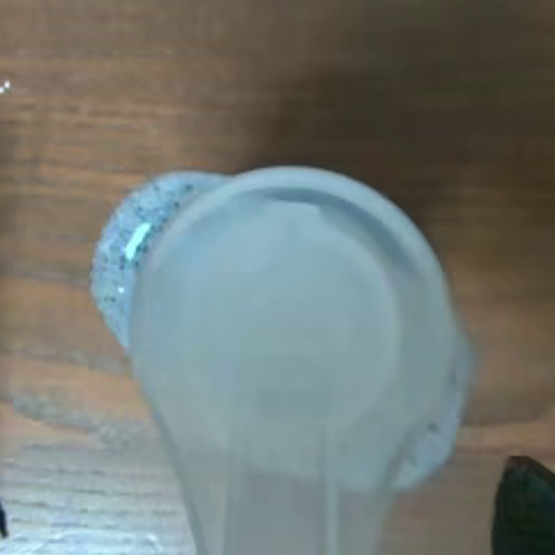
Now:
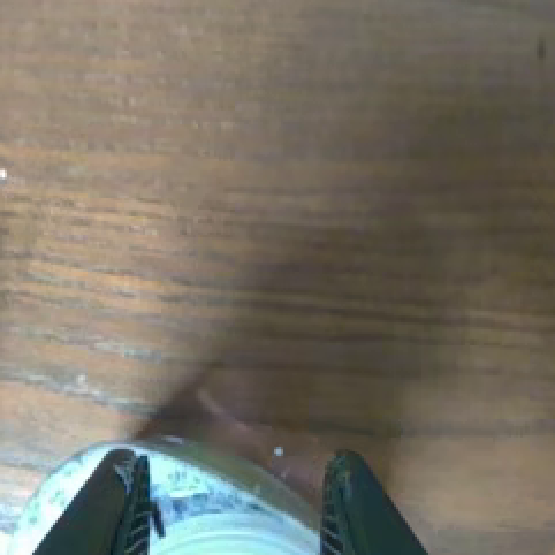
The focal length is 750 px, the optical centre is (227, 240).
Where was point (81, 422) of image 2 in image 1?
[99, 313]
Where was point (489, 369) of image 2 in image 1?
[482, 244]
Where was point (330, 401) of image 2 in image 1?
hidden
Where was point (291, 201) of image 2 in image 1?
[284, 95]
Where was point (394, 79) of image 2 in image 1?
out of view
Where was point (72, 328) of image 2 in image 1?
[82, 227]
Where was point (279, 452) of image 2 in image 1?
hidden
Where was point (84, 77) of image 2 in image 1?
out of view
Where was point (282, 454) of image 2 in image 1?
hidden
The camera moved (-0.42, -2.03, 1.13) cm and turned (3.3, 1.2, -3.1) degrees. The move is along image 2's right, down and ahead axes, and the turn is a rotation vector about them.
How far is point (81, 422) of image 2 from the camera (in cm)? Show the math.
Match in image 1: (99, 313)
Lens distortion: small
Corrected for the turn = (99, 313) rotated by (-3.3, -1.2, 3.1) degrees = (77, 350)
Disparity in y = 350 - 422 = -72 px
Pixels from centre = 350 - 240 = 110 px
Depth = (focal length × move down - pixels from centre × move ahead) / disparity = (750 × (-2.03) - 110 × 1.13) / (-72) = (-1522.5 - 124.3) / (-72) = -1646.8 / (-72) = 22.9 cm
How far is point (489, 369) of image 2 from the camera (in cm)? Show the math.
Match in image 1: (482, 244)
Lens distortion: small
Corrected for the turn = (482, 244) rotated by (-3.3, -1.2, 3.1) degrees = (463, 300)
Disparity in y = 300 - 369 = -69 px
Pixels from centre = 300 - 240 = 60 px
Depth = (focal length × move down - pixels from centre × move ahead) / disparity = (750 × (-2.03) - 60 × 1.13) / (-69) = (-1522.5 - 67.8) / (-69) = -1590.3 / (-69) = 23.0 cm
